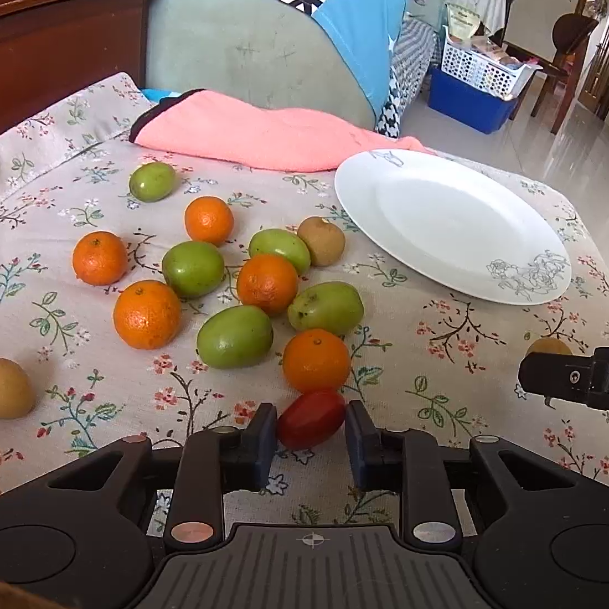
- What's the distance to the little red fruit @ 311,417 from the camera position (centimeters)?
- That's 16.1 cm.
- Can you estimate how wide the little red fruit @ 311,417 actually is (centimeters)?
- The little red fruit @ 311,417: about 2.1 cm.
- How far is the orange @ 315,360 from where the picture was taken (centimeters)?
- About 17.8 cm from the camera.
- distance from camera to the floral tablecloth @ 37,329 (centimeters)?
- The floral tablecloth @ 37,329 sits about 18.6 cm away.
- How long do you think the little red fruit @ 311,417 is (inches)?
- About 1.2 in, I think.
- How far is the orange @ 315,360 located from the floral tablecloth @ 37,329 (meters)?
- approx 0.149 m
